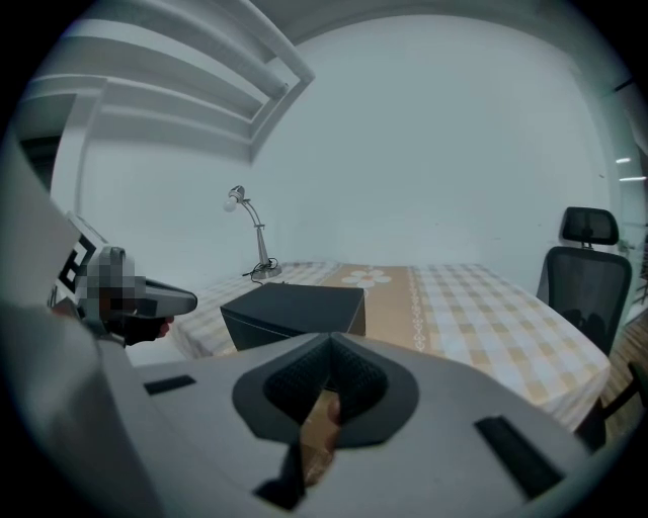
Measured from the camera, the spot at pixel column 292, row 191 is 0.796 metres away.
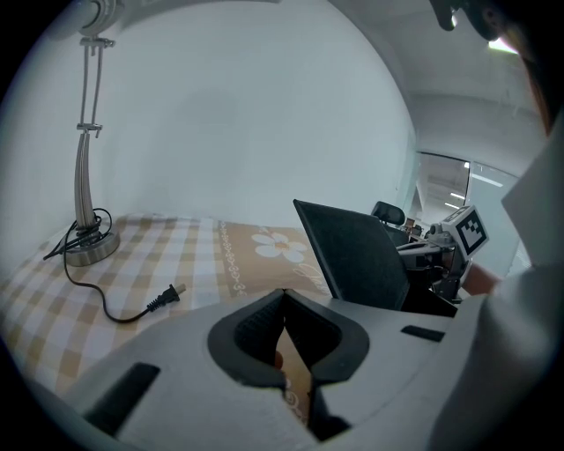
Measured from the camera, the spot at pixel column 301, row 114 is 0.448 metres away.
